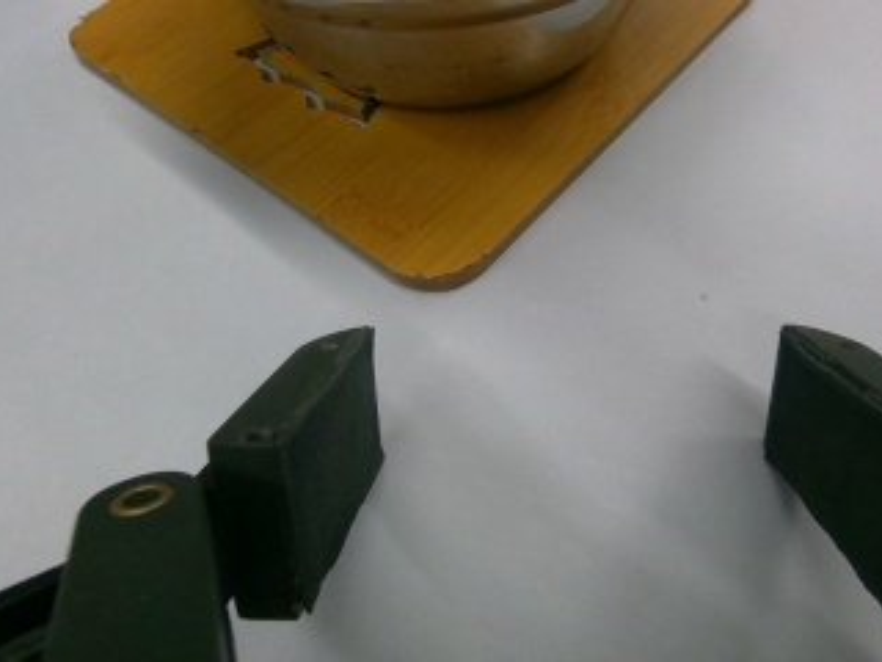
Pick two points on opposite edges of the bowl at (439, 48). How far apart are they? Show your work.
True span ≈ 7.0 cm
Edge pixels: (293, 53), (593, 53)
Span in pixels = 593 - 293 = 300 px
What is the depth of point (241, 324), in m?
0.118
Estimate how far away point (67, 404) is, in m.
0.110
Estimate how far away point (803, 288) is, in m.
0.121
